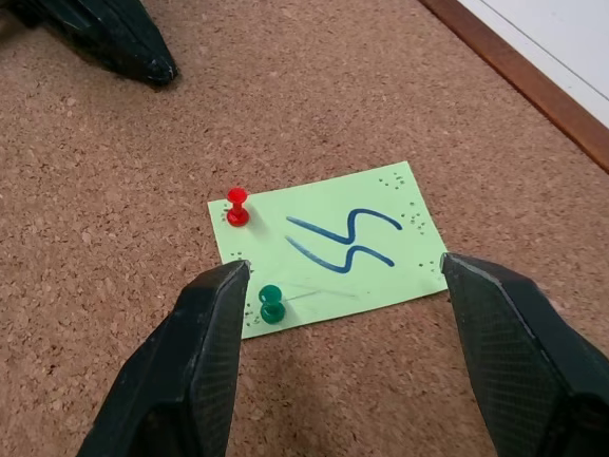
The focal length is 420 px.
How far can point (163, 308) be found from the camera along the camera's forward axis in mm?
130

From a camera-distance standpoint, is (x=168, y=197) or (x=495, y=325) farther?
(x=168, y=197)

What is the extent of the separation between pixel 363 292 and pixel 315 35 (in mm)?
132

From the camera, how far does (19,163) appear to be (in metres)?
0.154

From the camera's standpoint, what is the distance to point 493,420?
8.2cm

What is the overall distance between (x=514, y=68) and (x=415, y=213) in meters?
0.101

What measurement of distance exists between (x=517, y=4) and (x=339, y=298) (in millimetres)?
224

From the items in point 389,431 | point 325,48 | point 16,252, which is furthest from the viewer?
point 325,48

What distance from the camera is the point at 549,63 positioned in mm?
221

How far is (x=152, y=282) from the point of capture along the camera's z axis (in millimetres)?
134

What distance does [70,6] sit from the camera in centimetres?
16.5

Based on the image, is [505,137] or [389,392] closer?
[389,392]

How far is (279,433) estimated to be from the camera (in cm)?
11.4

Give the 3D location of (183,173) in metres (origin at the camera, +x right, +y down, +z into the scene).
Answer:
(-0.045, -0.020, 0.155)

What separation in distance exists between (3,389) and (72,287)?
1.27 inches

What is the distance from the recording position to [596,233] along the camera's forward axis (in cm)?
15.3

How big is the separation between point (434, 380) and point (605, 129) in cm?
13.7

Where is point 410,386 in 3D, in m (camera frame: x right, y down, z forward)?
(0.031, 0.047, 0.122)

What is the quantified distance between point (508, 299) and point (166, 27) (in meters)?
0.193

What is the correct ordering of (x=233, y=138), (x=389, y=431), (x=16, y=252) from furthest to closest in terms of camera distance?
1. (x=233, y=138)
2. (x=16, y=252)
3. (x=389, y=431)

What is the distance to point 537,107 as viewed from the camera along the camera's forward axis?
0.602 ft

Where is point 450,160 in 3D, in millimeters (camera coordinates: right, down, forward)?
(58, -27, 166)

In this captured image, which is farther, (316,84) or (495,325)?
(316,84)
